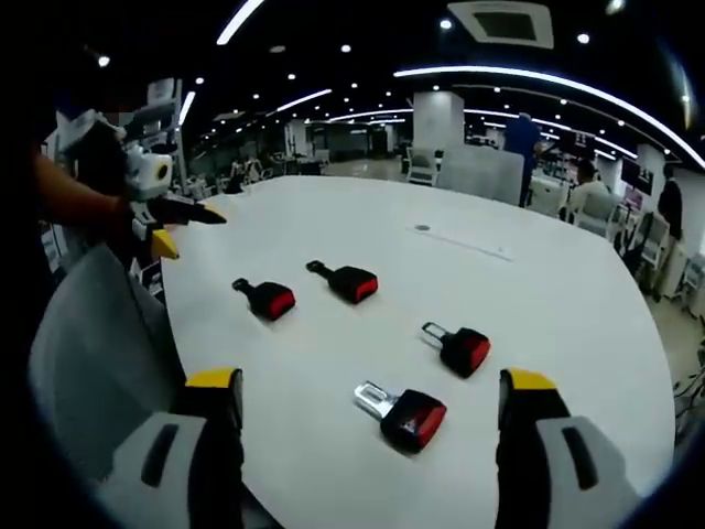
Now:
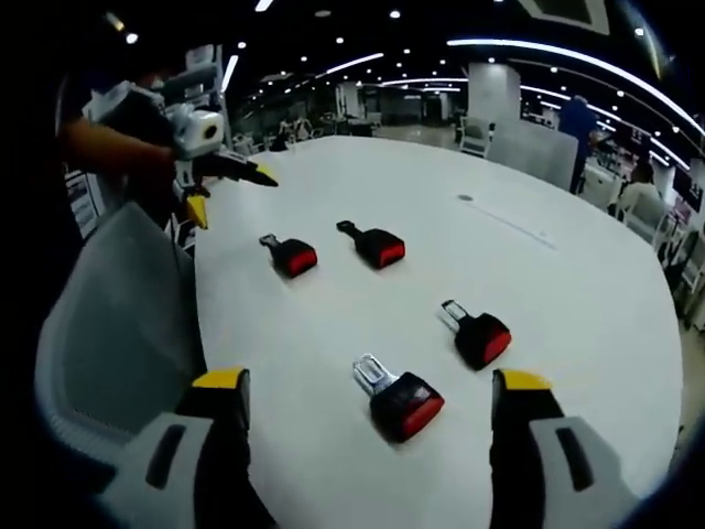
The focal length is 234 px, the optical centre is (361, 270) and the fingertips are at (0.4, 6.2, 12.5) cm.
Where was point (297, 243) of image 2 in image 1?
[273, 285]
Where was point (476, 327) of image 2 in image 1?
[457, 342]
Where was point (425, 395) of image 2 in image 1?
[430, 406]
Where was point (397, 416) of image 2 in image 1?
[410, 430]
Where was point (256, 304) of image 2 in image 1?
[241, 349]
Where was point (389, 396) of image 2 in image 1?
[397, 413]
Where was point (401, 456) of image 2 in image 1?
[417, 466]
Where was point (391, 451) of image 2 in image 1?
[408, 462]
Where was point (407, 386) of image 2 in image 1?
[411, 401]
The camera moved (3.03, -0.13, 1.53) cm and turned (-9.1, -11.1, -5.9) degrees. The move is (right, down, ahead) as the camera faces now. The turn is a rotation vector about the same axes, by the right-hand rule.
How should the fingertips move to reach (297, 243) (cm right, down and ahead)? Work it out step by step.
Match in image 1: (273, 285)
Lens distortion: too large to triangulate
Estimated depth: about 34.2 cm
Right of the camera: about -9.5 cm
Down from the camera: about -4.2 cm
Offset = (right, down, depth) - fingertips = (-9.5, -4.2, 34.2) - (0.4, 6.2, 12.5) = (-9.9, -10.4, 21.7) cm
Between the fingers? no
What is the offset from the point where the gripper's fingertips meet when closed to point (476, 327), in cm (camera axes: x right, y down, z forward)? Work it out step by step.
Match in image 1: (457, 342)
Lens distortion: too large to triangulate
Estimated depth: about 20.6 cm
Right of the camera: about 11.4 cm
Down from the camera: about 5.6 cm
Offset = (right, down, depth) - fingertips = (11.4, 5.6, 20.6) - (0.4, 6.2, 12.5) = (11.0, -0.6, 8.1) cm
Between the fingers? no
